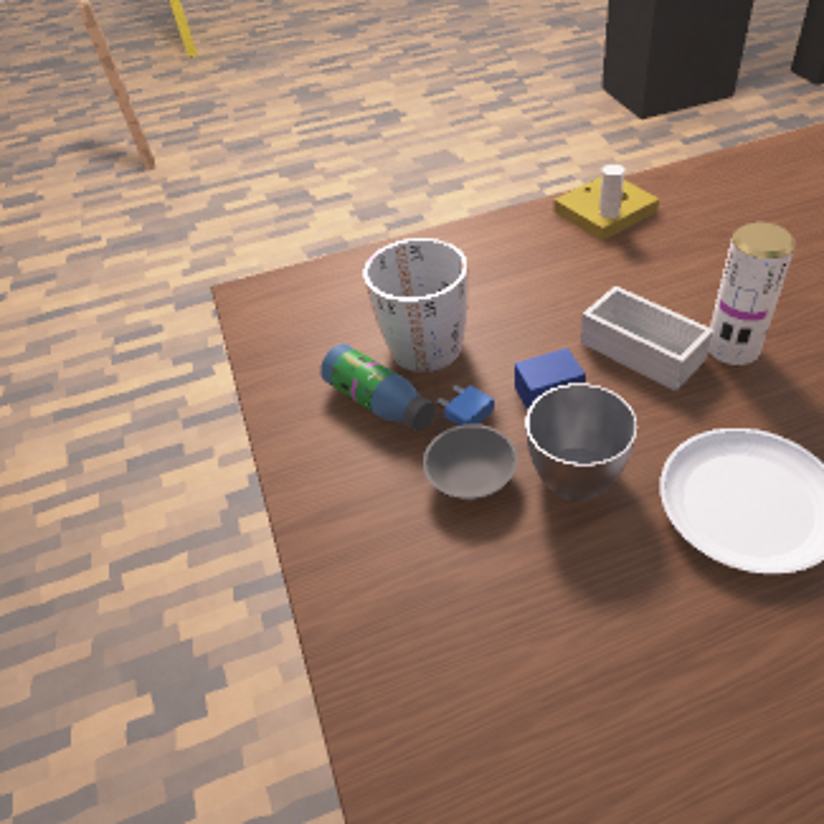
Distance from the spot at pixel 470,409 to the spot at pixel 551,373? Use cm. 8.3 cm
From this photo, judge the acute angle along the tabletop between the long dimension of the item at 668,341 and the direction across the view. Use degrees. 45°
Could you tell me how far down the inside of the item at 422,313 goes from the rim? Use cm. 9.9 cm
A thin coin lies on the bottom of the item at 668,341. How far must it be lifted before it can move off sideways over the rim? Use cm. 3.4 cm
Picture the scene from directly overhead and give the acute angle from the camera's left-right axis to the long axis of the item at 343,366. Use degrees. 44°
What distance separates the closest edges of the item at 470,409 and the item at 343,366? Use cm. 1.0 cm
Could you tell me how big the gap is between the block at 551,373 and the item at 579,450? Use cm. 3.9 cm
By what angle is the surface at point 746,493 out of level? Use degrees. 0°
